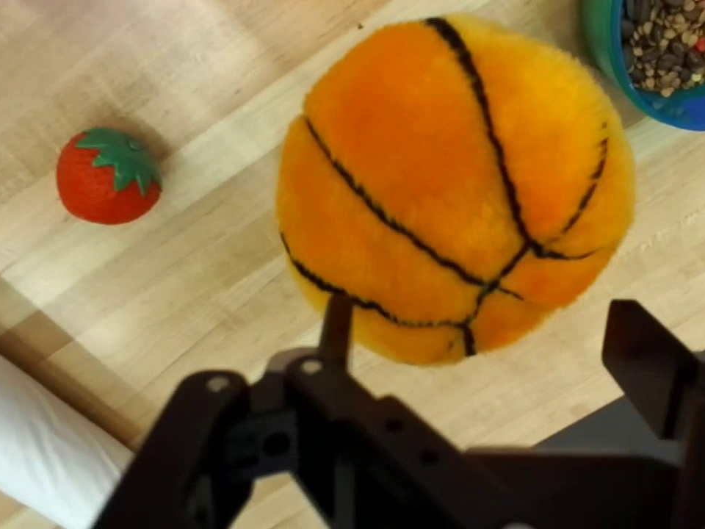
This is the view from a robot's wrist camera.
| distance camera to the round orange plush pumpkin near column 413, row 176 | 159 millimeters |
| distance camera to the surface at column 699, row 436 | 86 millimeters |
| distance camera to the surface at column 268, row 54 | 262 millimeters |
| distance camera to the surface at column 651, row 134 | 298 millimeters |
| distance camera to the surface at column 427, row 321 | 176 millimeters |
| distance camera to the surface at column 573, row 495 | 83 millimeters |
